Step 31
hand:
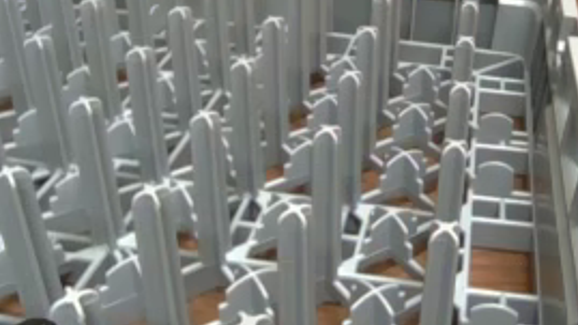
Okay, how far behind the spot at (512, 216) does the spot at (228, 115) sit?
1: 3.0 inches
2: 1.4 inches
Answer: 1
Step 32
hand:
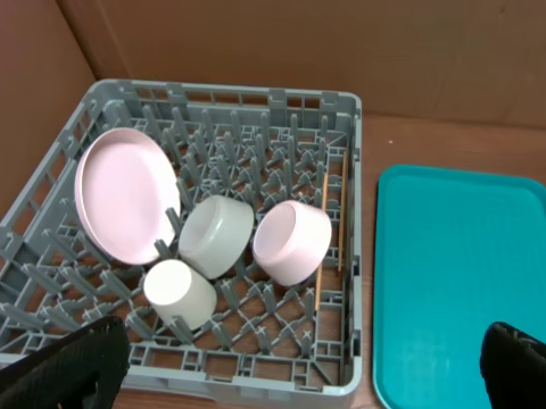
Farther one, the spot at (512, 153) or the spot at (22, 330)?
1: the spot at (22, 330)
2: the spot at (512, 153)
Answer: 2
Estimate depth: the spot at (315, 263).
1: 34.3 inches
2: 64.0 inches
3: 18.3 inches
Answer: 3
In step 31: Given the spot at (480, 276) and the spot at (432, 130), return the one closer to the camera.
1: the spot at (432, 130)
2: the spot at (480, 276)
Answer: 2
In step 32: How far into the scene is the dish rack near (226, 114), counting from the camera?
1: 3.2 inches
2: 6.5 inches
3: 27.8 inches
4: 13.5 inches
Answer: 3
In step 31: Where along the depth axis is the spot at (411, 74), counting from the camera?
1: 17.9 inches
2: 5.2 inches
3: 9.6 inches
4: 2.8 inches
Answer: 1
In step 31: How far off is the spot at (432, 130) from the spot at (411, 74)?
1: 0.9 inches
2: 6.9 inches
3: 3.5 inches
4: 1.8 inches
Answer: 4
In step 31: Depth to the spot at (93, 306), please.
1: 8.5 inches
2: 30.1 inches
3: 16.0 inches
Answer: 1
